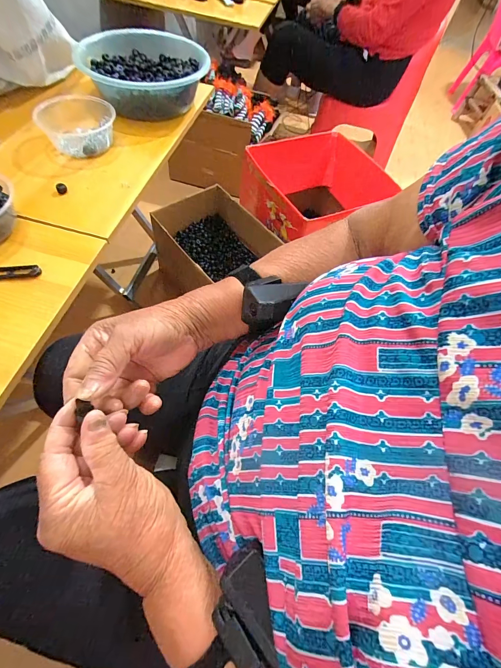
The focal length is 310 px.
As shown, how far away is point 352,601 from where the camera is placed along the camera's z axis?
139mm

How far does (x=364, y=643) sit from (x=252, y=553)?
86mm

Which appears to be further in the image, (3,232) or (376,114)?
(376,114)

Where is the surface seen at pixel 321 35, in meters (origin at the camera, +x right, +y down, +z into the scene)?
(0.288, -1.214, 1.239)

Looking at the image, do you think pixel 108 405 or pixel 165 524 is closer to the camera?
pixel 165 524

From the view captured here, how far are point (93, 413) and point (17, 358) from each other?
0.24 m

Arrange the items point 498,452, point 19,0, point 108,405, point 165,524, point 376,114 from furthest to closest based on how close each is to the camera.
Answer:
point 376,114
point 19,0
point 108,405
point 165,524
point 498,452

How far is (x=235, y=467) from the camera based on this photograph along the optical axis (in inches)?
9.37

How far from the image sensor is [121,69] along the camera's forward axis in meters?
0.68

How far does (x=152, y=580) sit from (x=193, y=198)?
37.64 inches

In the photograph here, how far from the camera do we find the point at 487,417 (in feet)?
0.42

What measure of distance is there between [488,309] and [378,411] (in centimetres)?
7.0

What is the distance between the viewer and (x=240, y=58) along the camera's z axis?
1924mm

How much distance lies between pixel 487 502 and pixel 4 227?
0.60 metres

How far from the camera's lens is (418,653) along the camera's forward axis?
117 millimetres

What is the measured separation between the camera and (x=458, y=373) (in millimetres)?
141

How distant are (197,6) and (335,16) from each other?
516mm

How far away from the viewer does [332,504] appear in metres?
0.15

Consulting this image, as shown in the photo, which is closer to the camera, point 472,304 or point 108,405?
point 472,304

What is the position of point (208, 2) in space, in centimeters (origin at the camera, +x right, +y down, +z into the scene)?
(-15.1, -119.1, 108.2)

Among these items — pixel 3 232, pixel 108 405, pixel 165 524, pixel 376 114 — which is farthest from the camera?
pixel 376 114

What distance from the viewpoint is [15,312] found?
0.41 m

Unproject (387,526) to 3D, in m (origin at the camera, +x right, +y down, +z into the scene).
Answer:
(0.059, 0.082, 0.139)
